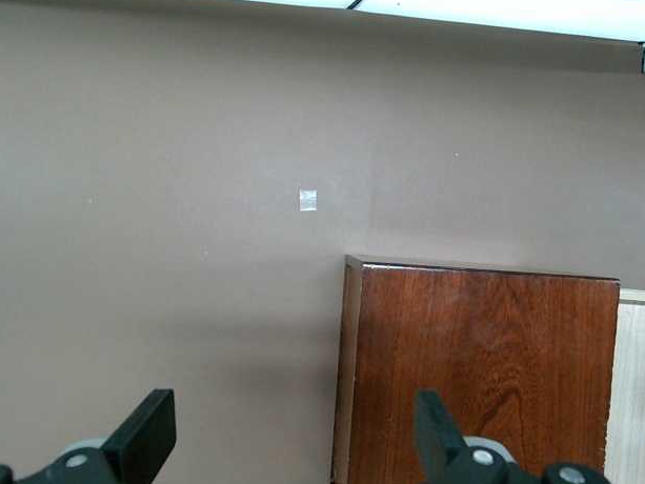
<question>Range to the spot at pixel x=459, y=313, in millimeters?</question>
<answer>388mm</answer>
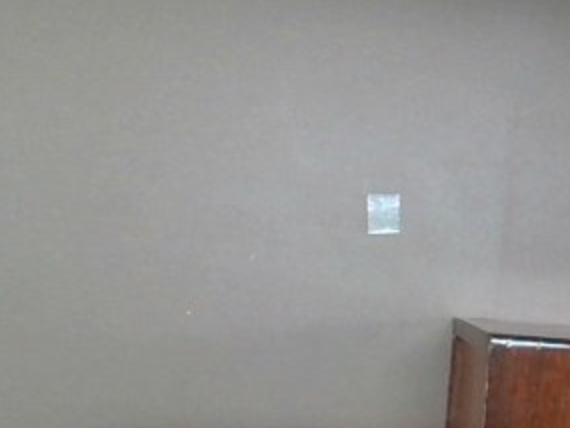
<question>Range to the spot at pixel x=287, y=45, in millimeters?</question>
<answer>615mm</answer>
